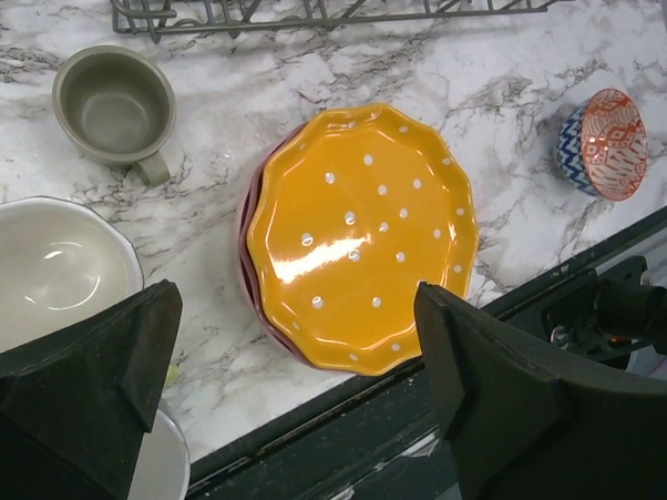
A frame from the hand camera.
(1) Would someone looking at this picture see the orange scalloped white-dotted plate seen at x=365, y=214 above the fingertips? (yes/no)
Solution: yes
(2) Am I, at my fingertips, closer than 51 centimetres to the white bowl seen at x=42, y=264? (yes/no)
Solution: yes
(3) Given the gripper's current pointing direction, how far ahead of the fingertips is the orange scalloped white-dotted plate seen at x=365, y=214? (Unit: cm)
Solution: 14.4
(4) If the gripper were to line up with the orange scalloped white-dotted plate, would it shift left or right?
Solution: right
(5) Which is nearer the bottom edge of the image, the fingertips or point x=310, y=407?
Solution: point x=310, y=407
